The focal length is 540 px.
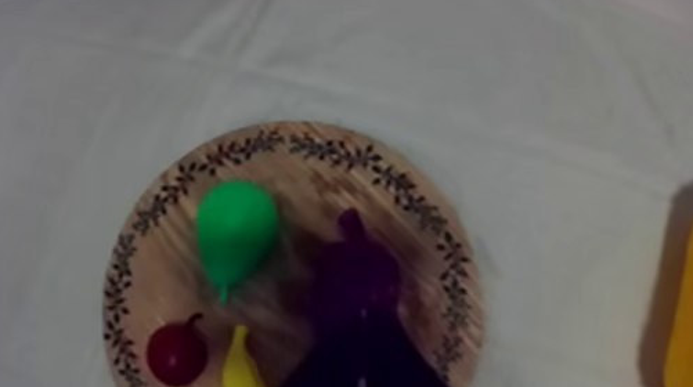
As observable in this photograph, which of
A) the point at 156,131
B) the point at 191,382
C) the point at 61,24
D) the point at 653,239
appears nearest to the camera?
the point at 191,382

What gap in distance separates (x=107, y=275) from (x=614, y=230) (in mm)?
427

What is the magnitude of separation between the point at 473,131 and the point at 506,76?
6.5cm

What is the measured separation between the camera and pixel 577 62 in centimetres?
45.8

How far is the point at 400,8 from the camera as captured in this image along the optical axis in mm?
479

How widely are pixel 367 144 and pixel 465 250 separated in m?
0.115

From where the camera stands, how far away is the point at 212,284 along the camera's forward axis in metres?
0.415

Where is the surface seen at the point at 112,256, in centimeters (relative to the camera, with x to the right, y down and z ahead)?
(-19.6, 5.2, 41.7)

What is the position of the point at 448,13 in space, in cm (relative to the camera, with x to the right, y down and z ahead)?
(9.4, -16.9, 47.7)

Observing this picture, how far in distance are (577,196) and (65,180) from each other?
1.491 ft

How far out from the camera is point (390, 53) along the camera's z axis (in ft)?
1.532

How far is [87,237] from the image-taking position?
0.432 meters

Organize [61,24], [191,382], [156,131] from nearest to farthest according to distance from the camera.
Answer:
[191,382] → [156,131] → [61,24]

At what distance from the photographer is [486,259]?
41.3 cm

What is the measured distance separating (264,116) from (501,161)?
203 mm

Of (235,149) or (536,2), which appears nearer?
(235,149)

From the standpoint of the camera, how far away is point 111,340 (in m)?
0.396

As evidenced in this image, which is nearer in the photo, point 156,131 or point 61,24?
point 156,131

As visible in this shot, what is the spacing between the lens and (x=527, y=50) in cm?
46.3

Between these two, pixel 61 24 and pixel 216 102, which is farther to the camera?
pixel 61 24

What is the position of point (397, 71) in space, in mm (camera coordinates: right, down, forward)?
(44, -107, 461)

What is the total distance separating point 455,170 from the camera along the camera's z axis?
434mm

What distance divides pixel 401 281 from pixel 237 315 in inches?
5.15
